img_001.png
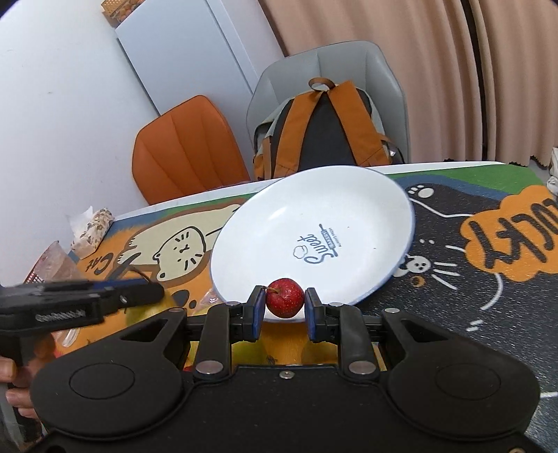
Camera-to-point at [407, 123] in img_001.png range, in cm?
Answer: Roughly 53.8 cm from the viewpoint.
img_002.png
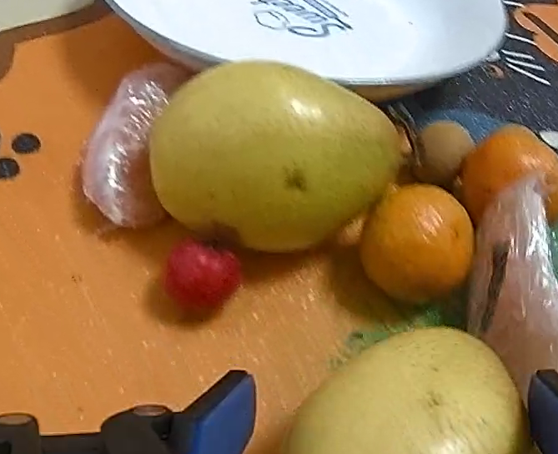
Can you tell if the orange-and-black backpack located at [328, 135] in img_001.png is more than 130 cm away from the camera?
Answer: No.
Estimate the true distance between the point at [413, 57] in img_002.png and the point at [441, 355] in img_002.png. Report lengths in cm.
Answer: approx 20.9 cm
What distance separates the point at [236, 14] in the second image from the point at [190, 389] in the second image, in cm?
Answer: roughly 20.0 cm
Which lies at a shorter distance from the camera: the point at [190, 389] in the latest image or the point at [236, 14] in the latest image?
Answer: Pretty sure it's the point at [190, 389] in the latest image.
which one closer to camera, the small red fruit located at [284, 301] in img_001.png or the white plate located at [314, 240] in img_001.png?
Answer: It looks like the small red fruit is nearer.
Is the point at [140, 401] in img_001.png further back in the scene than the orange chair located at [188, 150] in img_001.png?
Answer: No.
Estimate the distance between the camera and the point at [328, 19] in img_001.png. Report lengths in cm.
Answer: I'd estimate 96.4 cm.
